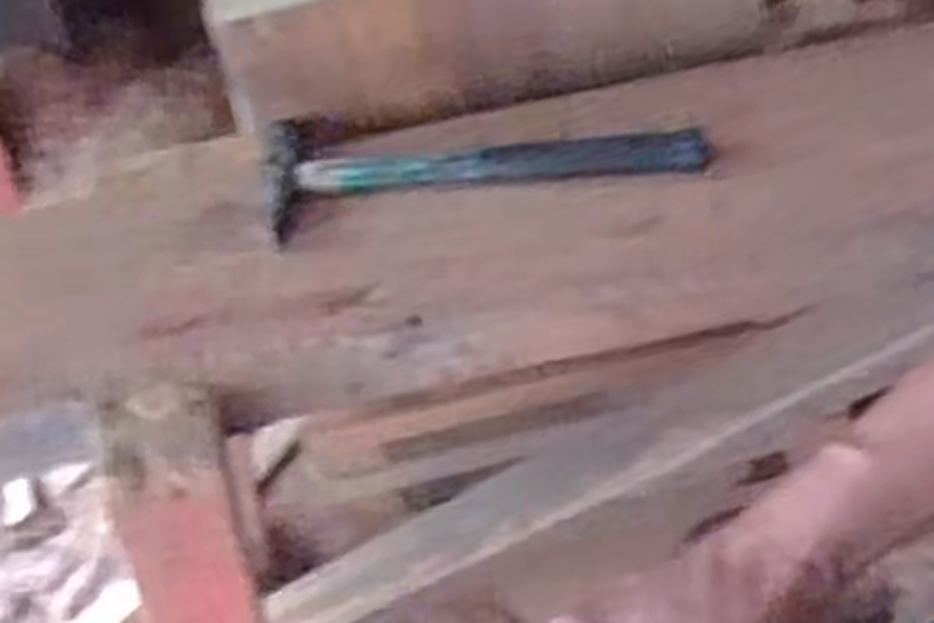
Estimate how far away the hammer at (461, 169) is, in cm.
82.0
